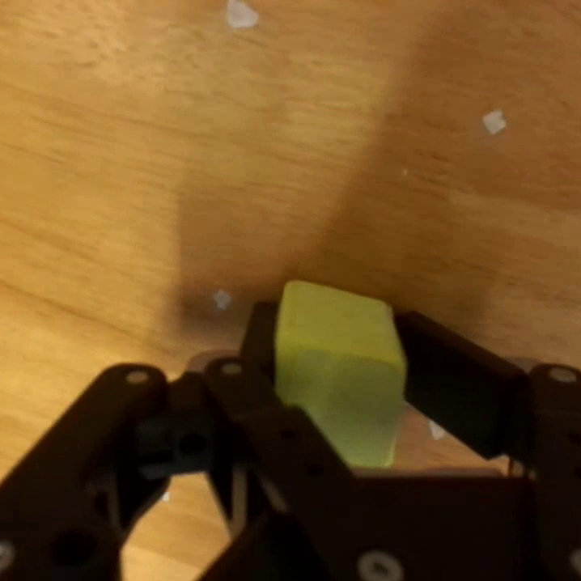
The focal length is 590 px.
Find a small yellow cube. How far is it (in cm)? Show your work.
Pixel: (341, 392)
Edge pixels: (273, 361), (404, 389)
Size in the image = √((404 − 273)² + (389 − 361)²) = 134 px
True size ≈ 3.0 cm
Depth = focal length × true size / size in the image = 590 × 3.0 / 134 = 13.2 cm
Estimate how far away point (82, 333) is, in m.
0.183
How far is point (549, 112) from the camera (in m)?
0.139
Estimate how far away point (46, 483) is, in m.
0.090
